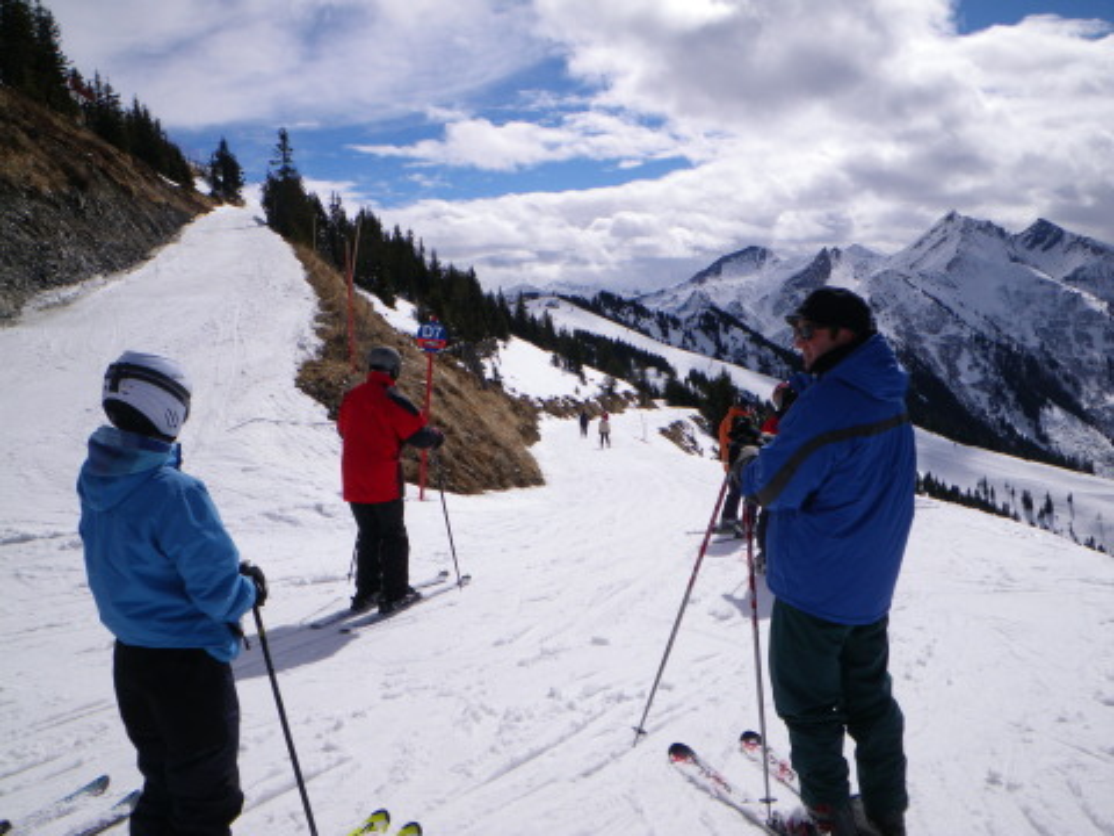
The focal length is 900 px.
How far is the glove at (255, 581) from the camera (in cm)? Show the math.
Opposite edges: (245, 560), (263, 605)
Actual size ≈ 13.8 cm
Size in pixels = sqrt((263 - 245)^2 + (605 - 560)^2) = 48 px
Depth = focal length * actual size / size in pixels = 900 * 13.8 / 48 = 258.8 cm
